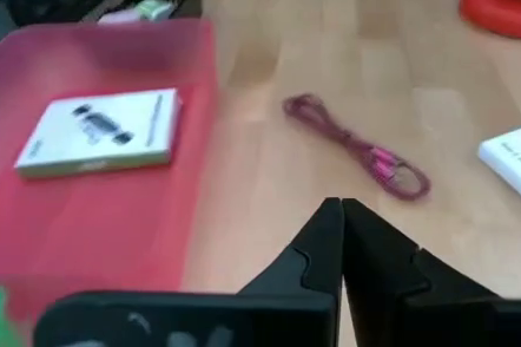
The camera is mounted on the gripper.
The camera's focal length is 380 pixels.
What's the distance from my viewpoint to the box near (109, 132)? Use centimeters.
Answer: about 31.9 cm
How long is the box near (109, 132) physically? Use centimeters.
Answer: about 12.2 cm
